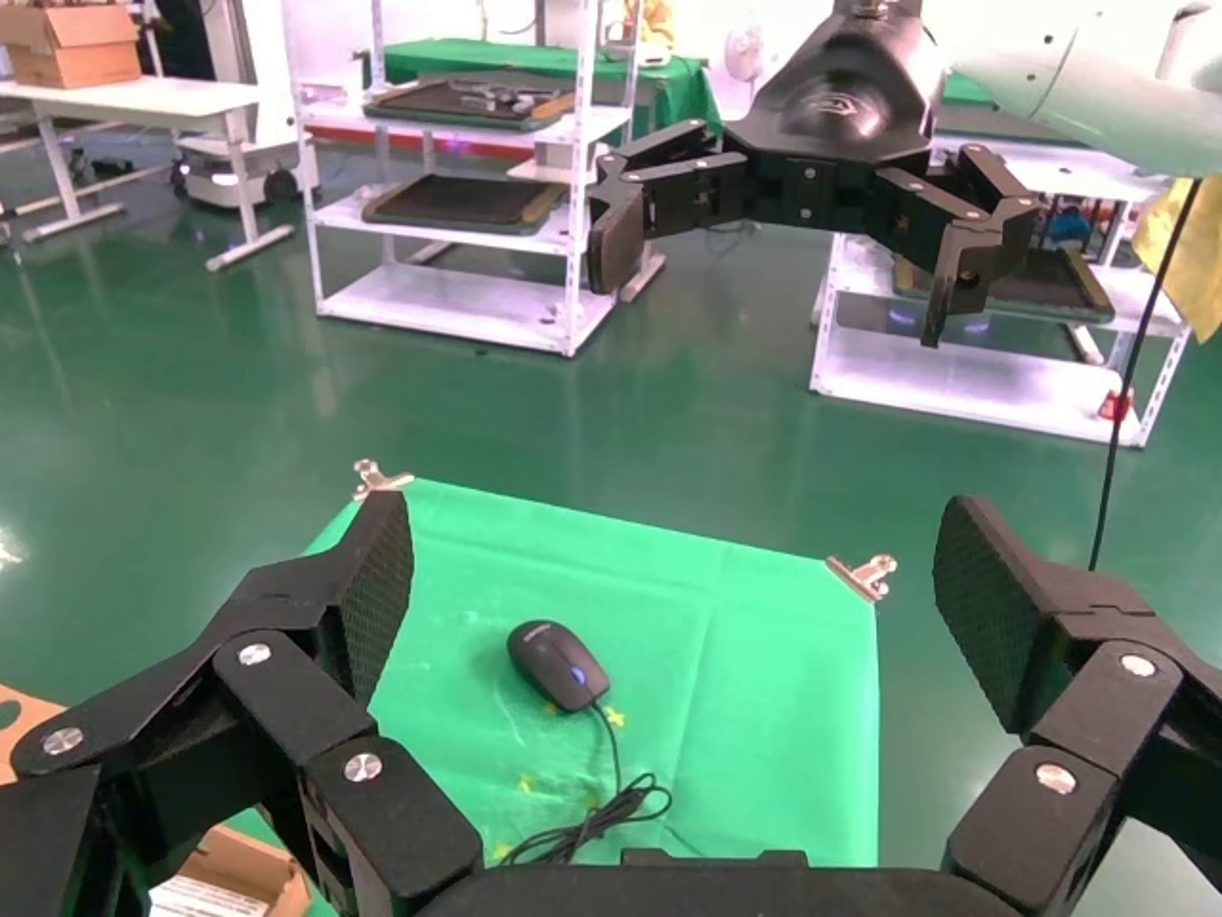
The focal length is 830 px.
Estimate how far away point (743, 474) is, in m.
2.042
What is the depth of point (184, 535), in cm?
173.2
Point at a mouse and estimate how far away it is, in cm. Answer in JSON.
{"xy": [556, 663], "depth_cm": 73.7}
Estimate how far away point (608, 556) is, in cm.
92.1
